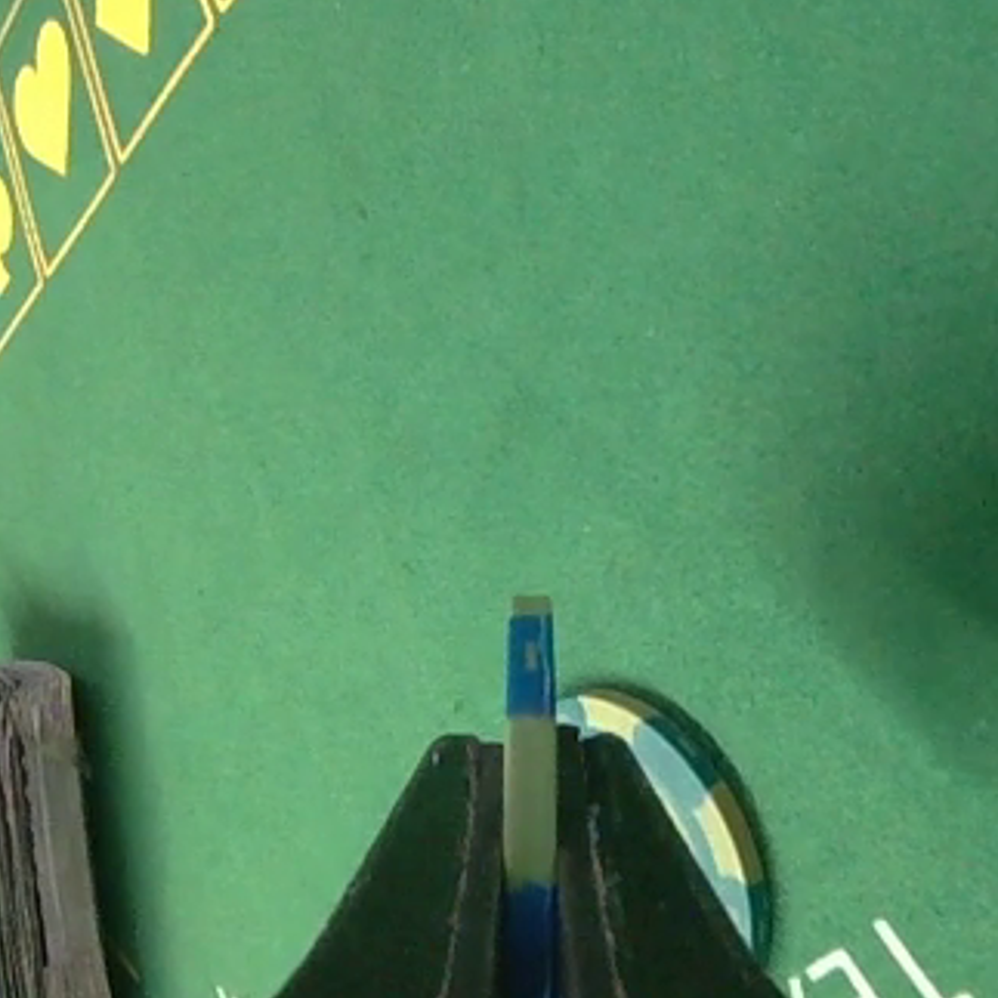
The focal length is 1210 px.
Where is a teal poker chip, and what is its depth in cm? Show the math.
Pixel: (696, 789)
Edges: (600, 686), (771, 893)
Size in pixels = sqrt((771 - 600)**2 + (893 - 686)**2) = 268 px
Physical size ~ 2.9 cm
Distance = focal length * physical size / size in pixels = 1210 * 2.9 / 268 = 13.1 cm
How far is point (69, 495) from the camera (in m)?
0.259
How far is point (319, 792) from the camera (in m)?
0.193
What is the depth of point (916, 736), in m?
0.112
